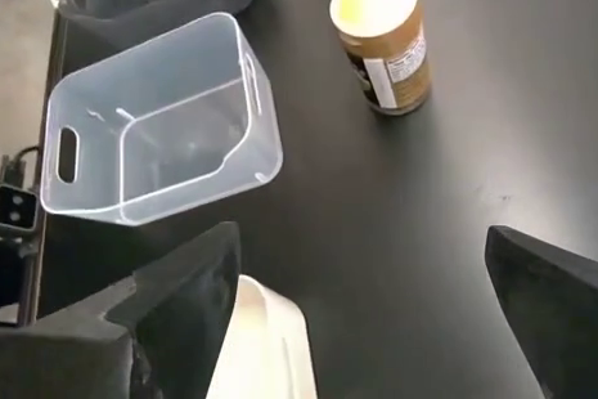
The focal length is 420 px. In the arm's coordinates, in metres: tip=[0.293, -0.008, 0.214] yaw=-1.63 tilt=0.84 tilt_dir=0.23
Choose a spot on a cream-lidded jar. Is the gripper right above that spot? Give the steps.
Cream-lidded jar: at (382, 40)
Going straight down, the gripper lands at: (434, 318)
Gap right in the picture ≈ -0.008 m
Gap up in the picture ≈ 0.162 m
Picture right, in the arm's axes = (cos(yaw), sin(yaw)) = (cos(-1.63), sin(-1.63)) = (-0.059, -0.998)
Picture up, in the arm's axes = (-sin(yaw), cos(yaw)) = (0.998, -0.059)
Move = gap right * picture right + gap up * picture up = -0.008 * (-0.059, -0.998) + 0.162 * (0.998, -0.059) = (0.162, -0.002) m
Goal = tip + move = (0.293, -0.008) + (0.162, -0.002) = (0.455, -0.010) m
Distance to move = sqrt(0.162^2 + (-0.002)^2) = 0.162 m
Lined up (within 0.02 m)? 0.162 >= 0.02, so no
